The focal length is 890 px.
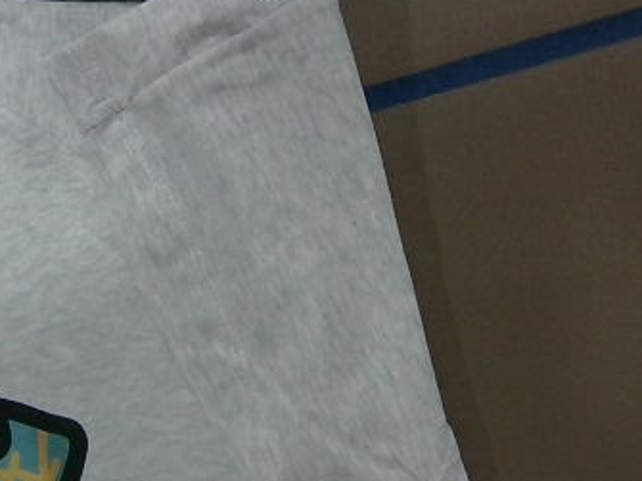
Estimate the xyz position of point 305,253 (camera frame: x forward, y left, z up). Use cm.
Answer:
(34.1, 0.6, -0.5)

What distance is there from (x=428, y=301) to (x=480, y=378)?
3.3 cm

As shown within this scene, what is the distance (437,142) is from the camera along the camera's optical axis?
0.338 m

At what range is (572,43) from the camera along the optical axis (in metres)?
0.326

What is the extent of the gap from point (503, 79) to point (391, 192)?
0.058 meters

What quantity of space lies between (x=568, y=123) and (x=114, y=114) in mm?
175

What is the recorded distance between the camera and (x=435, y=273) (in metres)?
0.340

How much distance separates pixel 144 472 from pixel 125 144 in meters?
0.133

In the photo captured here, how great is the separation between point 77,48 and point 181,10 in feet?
0.161

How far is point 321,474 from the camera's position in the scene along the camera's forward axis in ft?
1.127

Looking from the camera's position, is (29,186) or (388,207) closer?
(388,207)

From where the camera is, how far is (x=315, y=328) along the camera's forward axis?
1.119 ft

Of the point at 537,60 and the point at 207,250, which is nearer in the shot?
the point at 537,60

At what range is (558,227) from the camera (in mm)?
330

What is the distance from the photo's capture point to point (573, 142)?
32.7 cm

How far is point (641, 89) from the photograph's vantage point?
322 mm

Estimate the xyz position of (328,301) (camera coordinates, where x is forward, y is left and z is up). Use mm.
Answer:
(340, -3, -23)

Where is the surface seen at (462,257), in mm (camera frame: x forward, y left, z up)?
(338, -52, -6)

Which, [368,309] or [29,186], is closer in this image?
[368,309]

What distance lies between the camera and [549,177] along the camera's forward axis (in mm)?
330

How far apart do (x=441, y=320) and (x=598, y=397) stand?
60 millimetres
